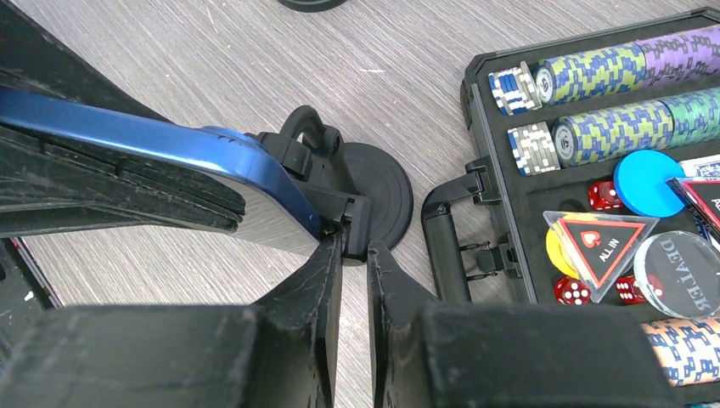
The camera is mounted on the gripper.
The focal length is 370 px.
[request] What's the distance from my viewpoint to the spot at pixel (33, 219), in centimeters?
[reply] About 11 centimeters.
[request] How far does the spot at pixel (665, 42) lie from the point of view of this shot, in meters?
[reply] It's about 0.27 meters away.
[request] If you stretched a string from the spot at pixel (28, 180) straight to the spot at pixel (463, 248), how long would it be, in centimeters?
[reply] ~28 centimeters
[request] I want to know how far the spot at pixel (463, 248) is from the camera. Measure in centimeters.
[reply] Roughly 30 centimeters from the viewpoint.
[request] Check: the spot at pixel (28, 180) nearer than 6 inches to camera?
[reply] Yes
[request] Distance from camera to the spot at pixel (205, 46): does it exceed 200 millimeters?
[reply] Yes
